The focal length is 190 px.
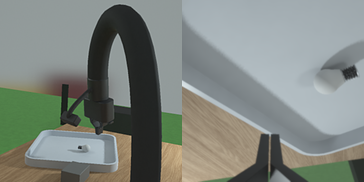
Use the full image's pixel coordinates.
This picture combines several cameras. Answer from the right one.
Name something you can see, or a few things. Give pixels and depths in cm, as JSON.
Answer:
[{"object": "bulb", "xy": [334, 79], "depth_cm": 17.7}, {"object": "tray", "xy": [282, 64], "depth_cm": 18.7}]

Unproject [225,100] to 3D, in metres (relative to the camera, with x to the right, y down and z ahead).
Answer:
(-0.052, 0.011, 0.201)

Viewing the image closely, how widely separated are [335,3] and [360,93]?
122 mm

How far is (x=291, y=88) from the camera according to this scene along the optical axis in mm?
214

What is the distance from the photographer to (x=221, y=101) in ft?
0.645

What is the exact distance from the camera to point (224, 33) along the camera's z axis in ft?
0.521

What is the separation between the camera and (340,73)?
0.178 meters

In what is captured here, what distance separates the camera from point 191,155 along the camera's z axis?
1.128 feet

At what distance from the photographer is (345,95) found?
8.92 inches

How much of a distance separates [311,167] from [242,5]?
2.870 metres

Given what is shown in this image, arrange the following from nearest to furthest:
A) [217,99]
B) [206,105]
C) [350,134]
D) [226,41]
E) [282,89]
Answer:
[226,41] < [217,99] < [282,89] < [206,105] < [350,134]

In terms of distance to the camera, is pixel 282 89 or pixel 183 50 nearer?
pixel 183 50

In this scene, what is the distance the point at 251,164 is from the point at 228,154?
0.222 ft

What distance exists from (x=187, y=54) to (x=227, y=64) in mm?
37

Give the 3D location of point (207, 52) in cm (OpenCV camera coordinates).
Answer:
(-6.1, -3.6, 17.3)

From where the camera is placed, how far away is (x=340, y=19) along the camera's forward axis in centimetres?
15.4

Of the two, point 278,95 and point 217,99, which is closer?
point 217,99

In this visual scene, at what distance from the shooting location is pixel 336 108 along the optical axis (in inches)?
9.67
